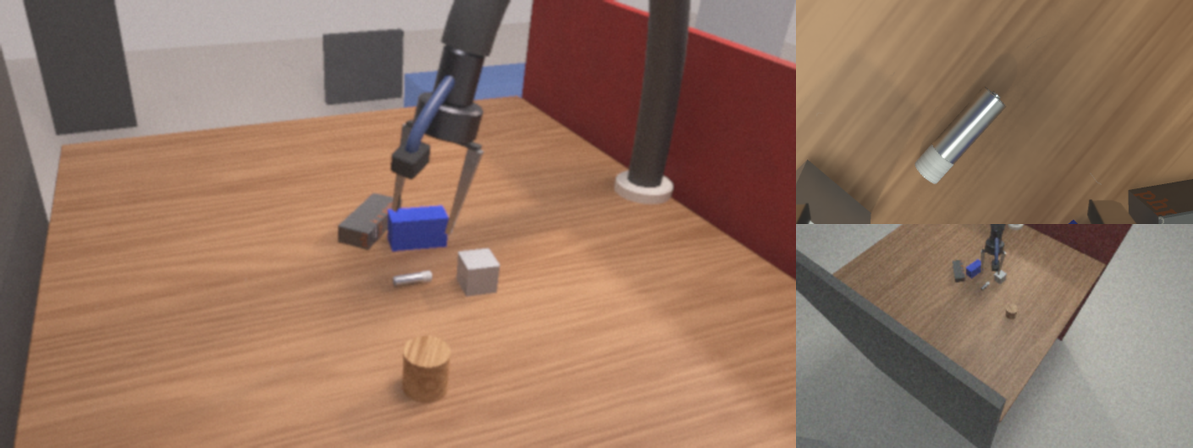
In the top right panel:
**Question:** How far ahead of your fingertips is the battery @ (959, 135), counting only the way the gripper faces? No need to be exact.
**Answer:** Roughly 90 millimetres ahead of the tips.

